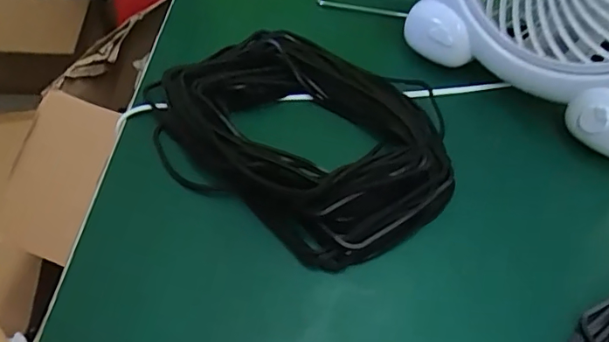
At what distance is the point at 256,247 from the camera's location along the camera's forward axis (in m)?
0.304

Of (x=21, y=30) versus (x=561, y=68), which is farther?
(x=21, y=30)

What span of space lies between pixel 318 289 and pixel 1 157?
978 mm

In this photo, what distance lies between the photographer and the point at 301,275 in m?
0.289

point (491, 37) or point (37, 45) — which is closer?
point (491, 37)

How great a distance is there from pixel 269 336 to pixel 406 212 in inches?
4.23

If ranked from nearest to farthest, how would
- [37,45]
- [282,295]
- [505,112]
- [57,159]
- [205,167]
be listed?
1. [282,295]
2. [205,167]
3. [505,112]
4. [57,159]
5. [37,45]

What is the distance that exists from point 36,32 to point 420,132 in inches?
52.11

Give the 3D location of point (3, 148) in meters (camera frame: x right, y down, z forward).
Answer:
(-0.597, -0.045, 1.037)

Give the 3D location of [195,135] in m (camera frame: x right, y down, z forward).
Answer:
(-0.072, -0.024, 0.342)

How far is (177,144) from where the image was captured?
0.351m

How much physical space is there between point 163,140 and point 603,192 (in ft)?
0.977

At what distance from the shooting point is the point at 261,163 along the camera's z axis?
31.6 cm

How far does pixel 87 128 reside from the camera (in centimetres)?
67.3

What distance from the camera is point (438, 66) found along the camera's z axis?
41.1 cm

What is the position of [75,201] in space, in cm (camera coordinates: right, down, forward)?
(-31.9, 4.3, 72.7)

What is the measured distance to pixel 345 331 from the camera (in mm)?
266

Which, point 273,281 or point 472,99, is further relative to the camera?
point 472,99

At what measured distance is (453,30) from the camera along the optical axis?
38.6cm

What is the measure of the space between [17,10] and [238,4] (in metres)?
1.100

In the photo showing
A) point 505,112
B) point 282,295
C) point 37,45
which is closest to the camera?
point 282,295

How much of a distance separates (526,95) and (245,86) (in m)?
0.205

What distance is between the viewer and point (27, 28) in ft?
4.467
